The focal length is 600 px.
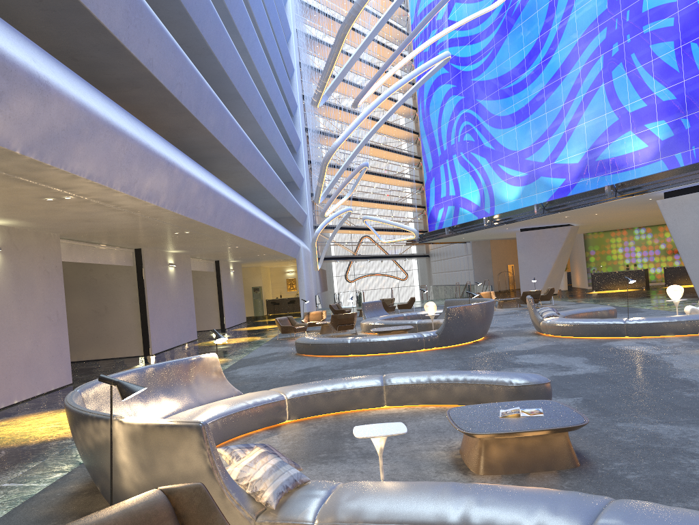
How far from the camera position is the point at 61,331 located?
44.7 feet

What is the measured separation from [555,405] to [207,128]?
12272 millimetres

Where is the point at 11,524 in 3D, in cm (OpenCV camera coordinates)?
(-280, 200, 503)

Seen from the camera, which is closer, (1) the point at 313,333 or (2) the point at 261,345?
(2) the point at 261,345

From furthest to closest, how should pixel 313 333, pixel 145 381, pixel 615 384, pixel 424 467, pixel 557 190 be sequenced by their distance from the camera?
1. pixel 557 190
2. pixel 313 333
3. pixel 615 384
4. pixel 145 381
5. pixel 424 467

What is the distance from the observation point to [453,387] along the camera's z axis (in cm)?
790

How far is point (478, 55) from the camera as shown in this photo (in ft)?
118

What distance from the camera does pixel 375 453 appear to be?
20.3 ft

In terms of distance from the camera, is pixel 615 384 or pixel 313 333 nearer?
pixel 615 384

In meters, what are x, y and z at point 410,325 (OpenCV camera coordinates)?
(1.74, 1.21, 17.26)

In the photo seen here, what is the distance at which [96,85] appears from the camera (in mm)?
13799

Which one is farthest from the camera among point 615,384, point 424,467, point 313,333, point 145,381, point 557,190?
point 557,190

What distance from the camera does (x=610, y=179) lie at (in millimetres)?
26275

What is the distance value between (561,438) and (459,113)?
36118mm

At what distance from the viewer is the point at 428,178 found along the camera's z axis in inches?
1743

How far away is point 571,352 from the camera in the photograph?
12.0 meters

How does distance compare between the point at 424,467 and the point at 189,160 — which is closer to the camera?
the point at 424,467

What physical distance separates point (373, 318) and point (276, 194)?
9.62 m

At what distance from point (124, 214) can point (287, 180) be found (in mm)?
30669

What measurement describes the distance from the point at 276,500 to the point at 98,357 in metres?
17.4

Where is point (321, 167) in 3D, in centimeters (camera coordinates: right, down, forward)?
(-131, -531, 2789)

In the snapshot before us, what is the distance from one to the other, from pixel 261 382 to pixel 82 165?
5.35 meters

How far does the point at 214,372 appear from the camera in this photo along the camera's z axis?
7918 mm
